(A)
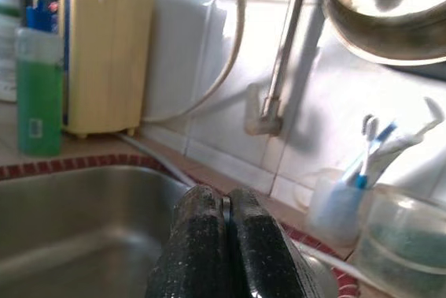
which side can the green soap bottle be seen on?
Left
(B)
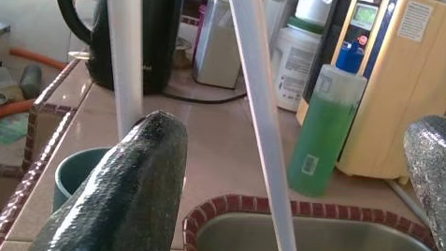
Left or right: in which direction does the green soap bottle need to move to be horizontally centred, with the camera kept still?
Left
